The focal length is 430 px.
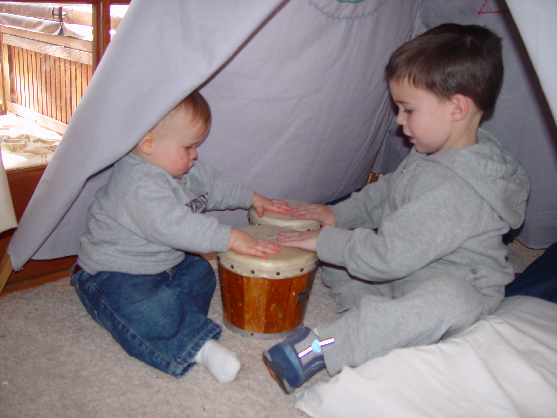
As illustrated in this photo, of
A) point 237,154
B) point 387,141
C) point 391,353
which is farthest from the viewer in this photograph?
point 387,141

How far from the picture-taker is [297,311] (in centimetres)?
95

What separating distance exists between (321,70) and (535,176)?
0.76 m

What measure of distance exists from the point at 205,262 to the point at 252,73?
1.55 feet

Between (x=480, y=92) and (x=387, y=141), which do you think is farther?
(x=387, y=141)

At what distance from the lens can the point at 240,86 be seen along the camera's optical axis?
101 centimetres

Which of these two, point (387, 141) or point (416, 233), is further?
point (387, 141)

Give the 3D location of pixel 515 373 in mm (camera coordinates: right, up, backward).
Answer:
(407, -282, -739)

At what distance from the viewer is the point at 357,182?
1605 mm

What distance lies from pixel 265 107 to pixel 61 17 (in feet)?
1.64

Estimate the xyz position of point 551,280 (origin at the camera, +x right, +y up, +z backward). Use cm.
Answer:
(66, -17, -105)

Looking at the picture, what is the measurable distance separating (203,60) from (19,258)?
0.61 meters

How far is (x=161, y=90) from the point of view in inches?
29.5

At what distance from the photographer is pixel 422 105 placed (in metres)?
0.92

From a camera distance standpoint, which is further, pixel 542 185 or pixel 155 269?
pixel 542 185

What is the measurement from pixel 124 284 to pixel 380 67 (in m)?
0.87

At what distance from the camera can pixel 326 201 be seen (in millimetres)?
1519

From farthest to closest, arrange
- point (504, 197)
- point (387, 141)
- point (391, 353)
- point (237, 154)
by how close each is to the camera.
point (387, 141) > point (237, 154) > point (504, 197) > point (391, 353)

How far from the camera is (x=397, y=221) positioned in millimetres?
856

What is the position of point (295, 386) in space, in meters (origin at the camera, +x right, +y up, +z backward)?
(0.03, -0.33, -0.80)

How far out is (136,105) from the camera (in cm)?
76

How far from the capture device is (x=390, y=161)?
1.65m

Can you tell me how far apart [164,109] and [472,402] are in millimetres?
713
